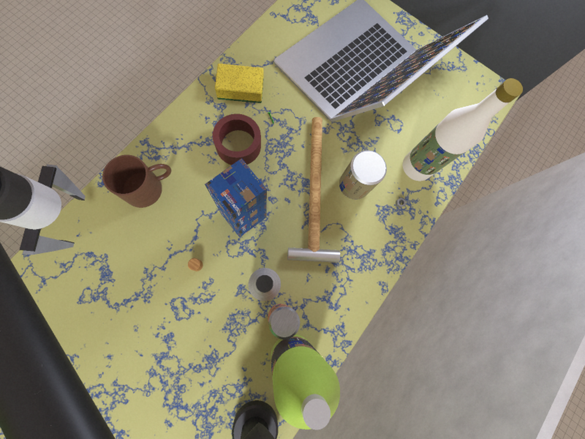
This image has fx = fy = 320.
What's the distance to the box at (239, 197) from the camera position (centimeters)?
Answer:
Approximately 49.9 centimetres
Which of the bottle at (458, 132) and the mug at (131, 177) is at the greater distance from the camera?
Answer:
The mug
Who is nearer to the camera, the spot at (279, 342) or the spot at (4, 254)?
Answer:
The spot at (4, 254)
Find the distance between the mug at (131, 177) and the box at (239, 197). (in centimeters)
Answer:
Approximately 33.4 centimetres
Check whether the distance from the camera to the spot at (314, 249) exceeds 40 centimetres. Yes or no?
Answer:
Yes
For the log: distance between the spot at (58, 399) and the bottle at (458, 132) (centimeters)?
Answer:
Approximately 63.5 centimetres
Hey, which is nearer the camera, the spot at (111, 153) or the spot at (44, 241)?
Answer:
The spot at (44, 241)
